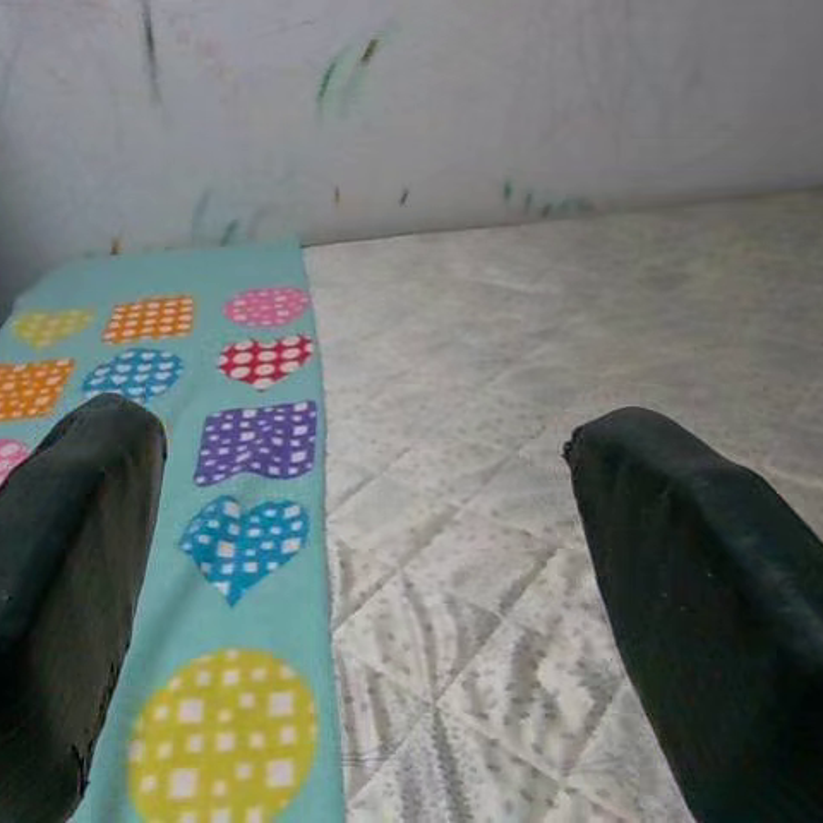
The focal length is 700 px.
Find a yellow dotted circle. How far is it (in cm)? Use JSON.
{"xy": [220, 750], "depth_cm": 48.0}
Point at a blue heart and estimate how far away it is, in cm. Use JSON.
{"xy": [235, 547], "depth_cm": 64.4}
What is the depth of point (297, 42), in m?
1.133
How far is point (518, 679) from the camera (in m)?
0.509
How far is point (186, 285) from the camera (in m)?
1.147
